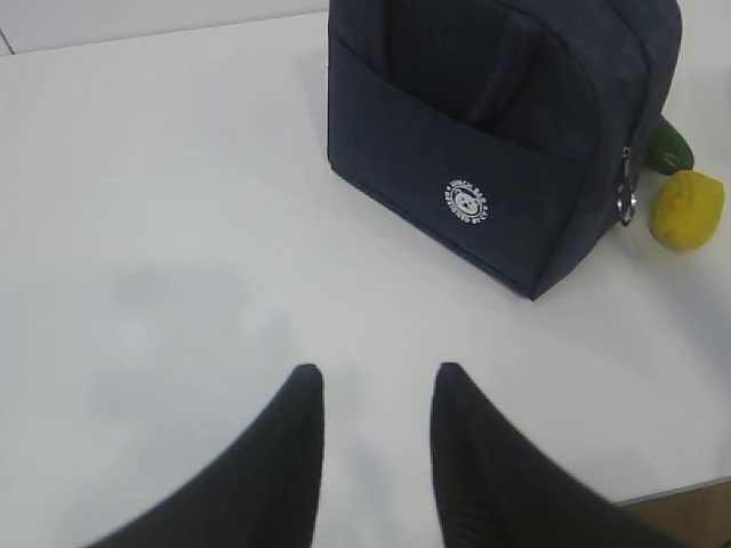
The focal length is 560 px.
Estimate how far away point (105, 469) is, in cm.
34.3
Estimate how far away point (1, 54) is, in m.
0.599
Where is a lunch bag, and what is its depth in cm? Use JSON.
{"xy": [491, 126], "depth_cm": 33.0}
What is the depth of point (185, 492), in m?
0.073
